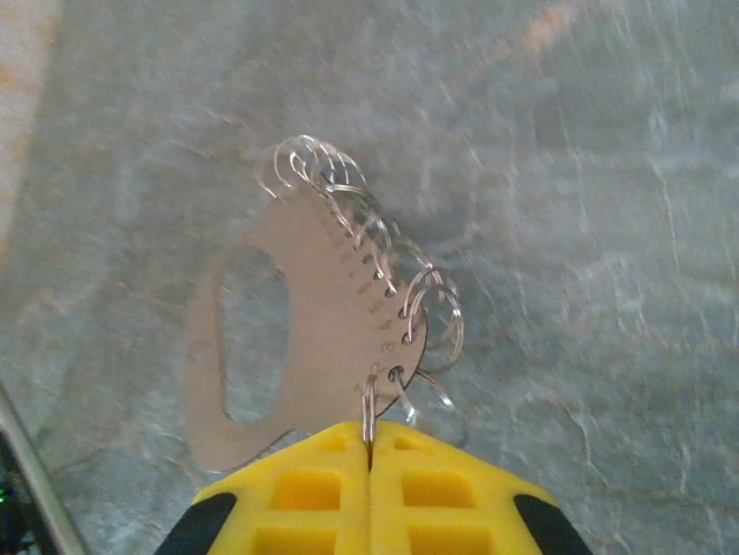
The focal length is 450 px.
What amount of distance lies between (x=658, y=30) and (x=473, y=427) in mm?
136

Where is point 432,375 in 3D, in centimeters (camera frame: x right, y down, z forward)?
(2.1, 3.7, 16.5)

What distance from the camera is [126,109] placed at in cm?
34.7

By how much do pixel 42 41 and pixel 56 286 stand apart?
34.9 centimetres

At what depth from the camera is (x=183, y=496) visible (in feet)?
0.82

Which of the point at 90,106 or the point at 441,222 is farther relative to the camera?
the point at 90,106

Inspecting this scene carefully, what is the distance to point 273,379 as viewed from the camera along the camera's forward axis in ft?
0.71

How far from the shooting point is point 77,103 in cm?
41.3

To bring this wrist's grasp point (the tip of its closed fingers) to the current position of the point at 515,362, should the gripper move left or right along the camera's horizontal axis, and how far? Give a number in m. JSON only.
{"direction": "right", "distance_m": 0.046}

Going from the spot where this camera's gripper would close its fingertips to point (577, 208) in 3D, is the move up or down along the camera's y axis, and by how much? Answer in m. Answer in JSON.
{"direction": "up", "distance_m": 0.056}

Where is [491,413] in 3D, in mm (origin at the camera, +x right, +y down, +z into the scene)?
(39, 47, 151)

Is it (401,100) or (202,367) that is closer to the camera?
(401,100)

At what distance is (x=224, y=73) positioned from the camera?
269 mm

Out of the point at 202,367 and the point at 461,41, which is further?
the point at 202,367

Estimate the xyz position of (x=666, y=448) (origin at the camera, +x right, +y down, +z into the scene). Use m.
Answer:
(0.079, 0.047, 0.121)

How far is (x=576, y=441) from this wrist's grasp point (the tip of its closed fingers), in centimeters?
7.5

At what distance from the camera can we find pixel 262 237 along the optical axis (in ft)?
0.72

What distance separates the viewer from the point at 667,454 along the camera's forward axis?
12.1 centimetres

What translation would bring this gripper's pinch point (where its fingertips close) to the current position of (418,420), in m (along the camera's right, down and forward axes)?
(0.016, 0.019, 0.074)

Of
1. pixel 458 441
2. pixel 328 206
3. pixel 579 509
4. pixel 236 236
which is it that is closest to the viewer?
pixel 579 509

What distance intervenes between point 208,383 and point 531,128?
20.2 cm

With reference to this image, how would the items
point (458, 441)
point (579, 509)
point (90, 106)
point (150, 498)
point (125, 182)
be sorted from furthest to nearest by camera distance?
1. point (90, 106)
2. point (125, 182)
3. point (150, 498)
4. point (458, 441)
5. point (579, 509)

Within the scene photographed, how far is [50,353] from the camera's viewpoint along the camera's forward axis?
1.279ft

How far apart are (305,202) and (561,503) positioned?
146 mm

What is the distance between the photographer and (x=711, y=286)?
119 millimetres

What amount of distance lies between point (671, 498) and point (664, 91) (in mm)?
113

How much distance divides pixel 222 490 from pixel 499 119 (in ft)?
0.47
